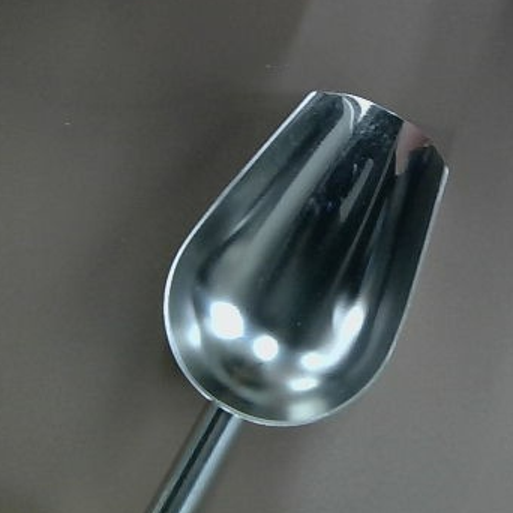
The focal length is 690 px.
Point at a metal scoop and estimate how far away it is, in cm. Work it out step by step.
Position in the image: (291, 279)
Edge pixels: (165, 315), (370, 383)
Span in the image = sqrt((370 - 165)^2 + (383 - 315)^2) = 216 px
Physical span: about 8.9 cm
Distance = focal length * physical span / span in the image = 690 * 8.9 / 216 = 28.4 cm
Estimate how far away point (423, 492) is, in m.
0.328
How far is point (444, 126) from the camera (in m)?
0.322
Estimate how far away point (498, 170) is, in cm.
32.2
